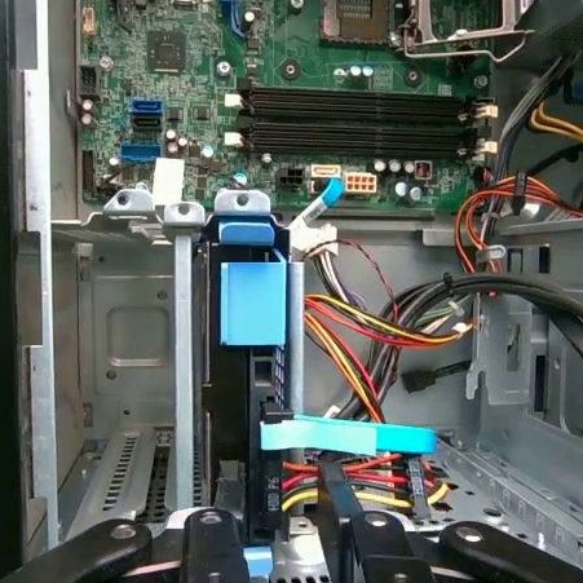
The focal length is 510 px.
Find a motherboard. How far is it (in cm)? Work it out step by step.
Location: (273, 82)
Edges: (78, 93), (486, 93)
Apparent size = 486 - 78 = 408 px
True size ≈ 24.1 cm
Distance from the camera = focal length × true size / apparent size = 510 × 24.1 / 408 = 30.1 cm
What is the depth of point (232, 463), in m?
0.167
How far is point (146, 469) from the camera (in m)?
0.247
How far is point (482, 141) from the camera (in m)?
0.296
